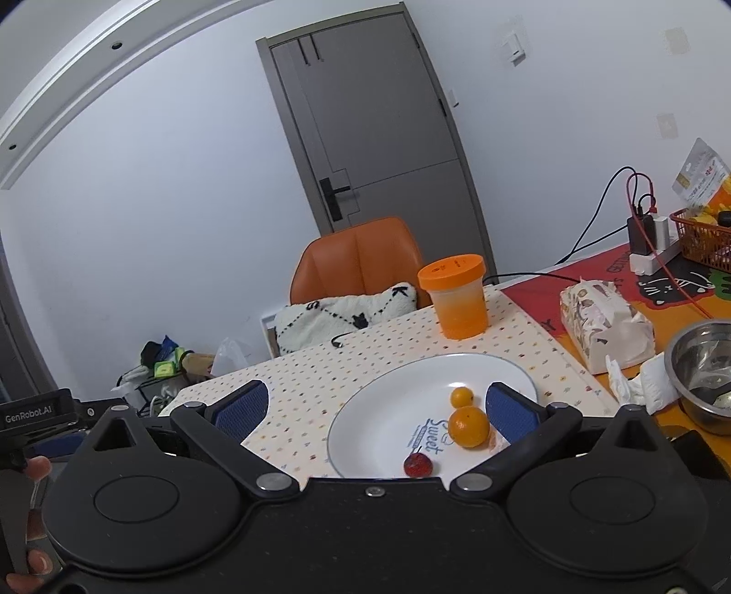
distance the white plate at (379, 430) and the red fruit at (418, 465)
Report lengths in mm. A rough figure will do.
About 92 millimeters apart.

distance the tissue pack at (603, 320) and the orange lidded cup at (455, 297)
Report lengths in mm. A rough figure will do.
About 216 millimeters apart.

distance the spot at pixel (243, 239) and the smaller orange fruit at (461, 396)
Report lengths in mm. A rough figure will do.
About 1686 millimeters apart.

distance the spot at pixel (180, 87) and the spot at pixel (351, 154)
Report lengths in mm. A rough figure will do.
About 1133 millimeters apart.

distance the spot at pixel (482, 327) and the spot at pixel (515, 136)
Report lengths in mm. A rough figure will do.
About 1011 millimeters apart.

